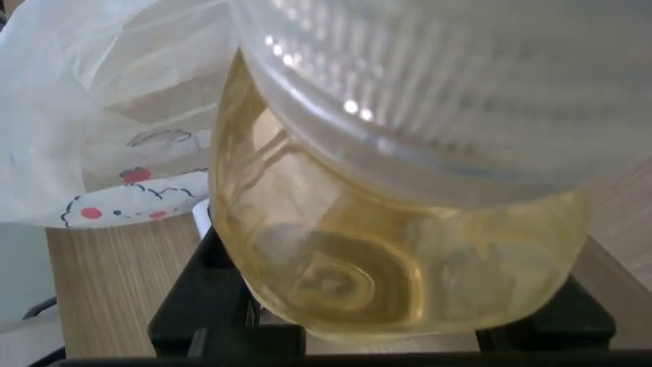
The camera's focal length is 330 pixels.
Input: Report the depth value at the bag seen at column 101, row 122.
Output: 344 mm
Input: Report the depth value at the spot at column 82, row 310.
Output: 258 mm
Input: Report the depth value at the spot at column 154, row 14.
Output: 317 mm
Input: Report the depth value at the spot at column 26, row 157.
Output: 283 mm
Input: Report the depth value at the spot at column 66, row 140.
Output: 310 mm
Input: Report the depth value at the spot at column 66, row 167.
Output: 309 mm
